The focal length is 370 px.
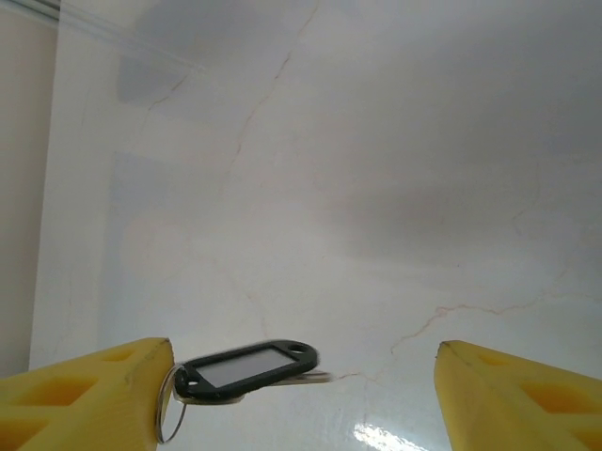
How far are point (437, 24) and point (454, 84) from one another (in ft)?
0.095

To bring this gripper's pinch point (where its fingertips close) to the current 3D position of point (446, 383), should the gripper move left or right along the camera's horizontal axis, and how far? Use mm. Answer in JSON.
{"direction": "right", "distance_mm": 34}

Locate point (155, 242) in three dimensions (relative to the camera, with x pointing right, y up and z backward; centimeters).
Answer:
(-12.5, -1.5, -32.1)

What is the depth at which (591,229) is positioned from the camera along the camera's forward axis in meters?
0.115

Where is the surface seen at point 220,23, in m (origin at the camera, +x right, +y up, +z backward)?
(-0.059, 0.151, -0.274)

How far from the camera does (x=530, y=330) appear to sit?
0.124 meters

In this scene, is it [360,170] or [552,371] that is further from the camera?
[360,170]

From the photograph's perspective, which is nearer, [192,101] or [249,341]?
[249,341]

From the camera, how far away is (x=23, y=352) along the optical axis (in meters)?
0.657

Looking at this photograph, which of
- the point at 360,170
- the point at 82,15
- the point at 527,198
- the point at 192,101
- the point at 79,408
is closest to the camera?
the point at 79,408

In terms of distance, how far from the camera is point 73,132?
0.529 meters

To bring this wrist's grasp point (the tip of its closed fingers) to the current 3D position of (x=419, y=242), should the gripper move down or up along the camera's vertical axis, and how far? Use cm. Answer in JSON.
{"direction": "up", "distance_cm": 2.6}

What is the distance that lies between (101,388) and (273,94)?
195mm

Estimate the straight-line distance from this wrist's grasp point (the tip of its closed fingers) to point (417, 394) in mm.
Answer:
81

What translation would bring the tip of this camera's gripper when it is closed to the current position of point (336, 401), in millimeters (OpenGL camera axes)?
(17, -51, -83)

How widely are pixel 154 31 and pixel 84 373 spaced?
1.216 ft

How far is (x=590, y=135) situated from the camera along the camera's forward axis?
0.117m

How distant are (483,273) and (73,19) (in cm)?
69.5

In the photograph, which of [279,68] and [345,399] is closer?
[345,399]

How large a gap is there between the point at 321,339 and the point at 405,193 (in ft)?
0.276

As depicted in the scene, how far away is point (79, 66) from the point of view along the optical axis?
533 millimetres

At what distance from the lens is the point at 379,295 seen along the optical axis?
16.5 centimetres

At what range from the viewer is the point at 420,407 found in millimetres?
148

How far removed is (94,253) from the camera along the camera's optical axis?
42.9cm

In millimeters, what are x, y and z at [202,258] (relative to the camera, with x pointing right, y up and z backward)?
(-70, -24, -268)

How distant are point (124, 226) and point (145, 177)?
62mm

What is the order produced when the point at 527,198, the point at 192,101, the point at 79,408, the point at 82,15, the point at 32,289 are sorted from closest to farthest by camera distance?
the point at 79,408
the point at 527,198
the point at 192,101
the point at 82,15
the point at 32,289
